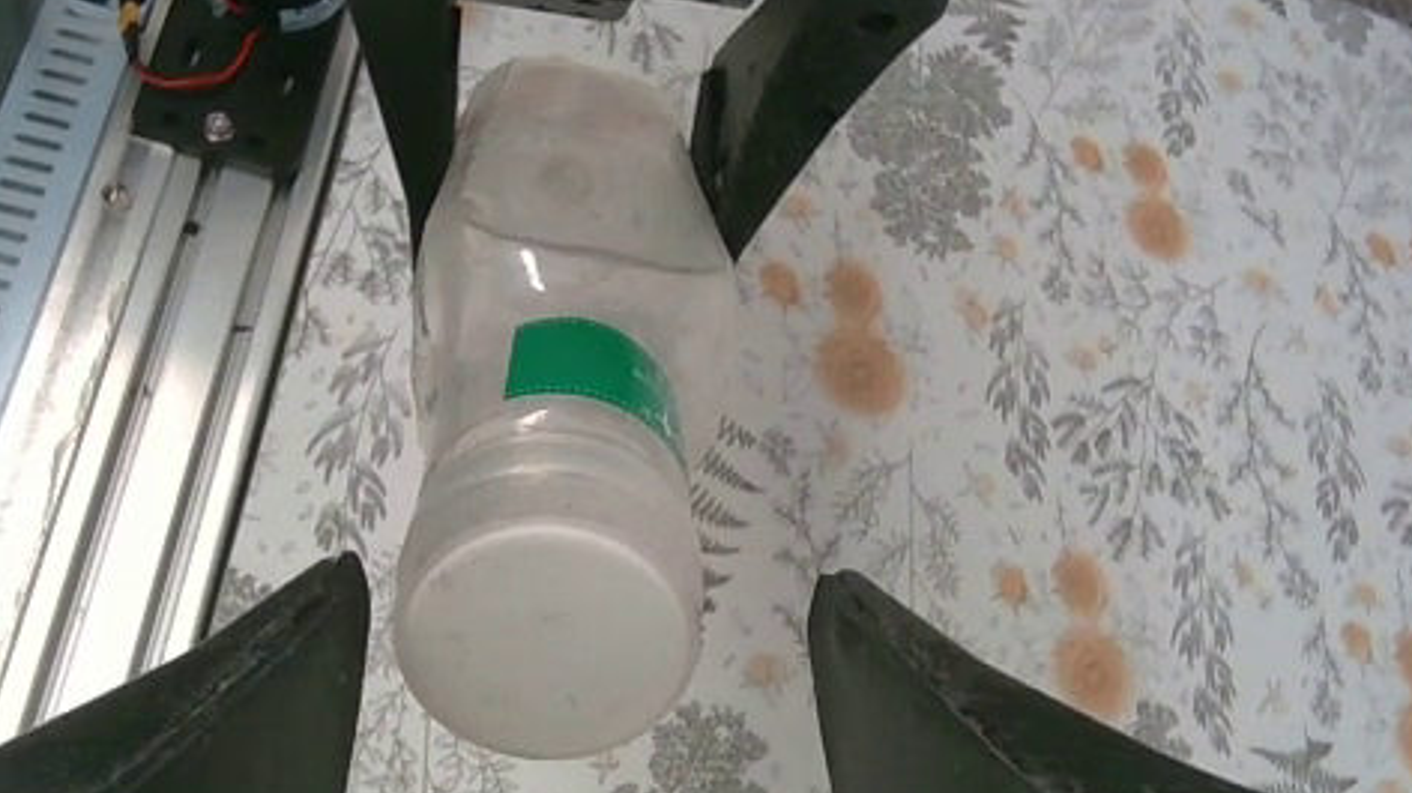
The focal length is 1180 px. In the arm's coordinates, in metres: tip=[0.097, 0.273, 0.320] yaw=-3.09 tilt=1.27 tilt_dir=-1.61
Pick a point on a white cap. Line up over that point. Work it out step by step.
White cap: pixel (554, 611)
Going straight down, the gripper lands at: (587, 595)
Error right in the picture ≈ -0.004 m
Error up in the picture ≈ -0.003 m
Picture right, in the arm's axes = (cos(yaw), sin(yaw)) = (cos(-3.09), sin(-3.09)) = (-0.999, -0.052)
Picture up, in the arm's axes = (-sin(yaw), cos(yaw)) = (0.052, -0.999)
Move = error right · picture right + error up · picture up = -0.004 · (-0.999, -0.052) + (-0.003) · (0.052, -0.999) = (0.004, 0.003) m
Target = tip + move = (0.097, 0.273) + (0.004, 0.003) = (0.101, 0.276) m
Length of the move = √(0.004² + 0.003²) = 0.005 m
Lined up already (within 0.02 m)? 0.005 < 0.02, so yes
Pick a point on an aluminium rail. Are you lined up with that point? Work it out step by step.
Aluminium rail: pixel (91, 423)
Going straight down, the gripper lands at: (587, 595)
Error right in the picture ≈ -0.106 m
Error up in the picture ≈ 0.136 m
Picture right, in the arm's axes = (cos(yaw), sin(yaw)) = (cos(-3.09), sin(-3.09)) = (-0.999, -0.052)
Picture up, in the arm's axes = (-sin(yaw), cos(yaw)) = (0.052, -0.999)
Move = error right · picture right + error up · picture up = -0.106 · (-0.999, -0.052) + 0.136 · (0.052, -0.999) = (0.113, -0.130) m
Target = tip + move = (0.097, 0.273) + (0.113, -0.130) = (0.210, 0.143) m
Length of the move = √(0.113² + (-0.130)²) = 0.172 m
Lined up (within 0.02 m)? 0.172 ≥ 0.02, so no
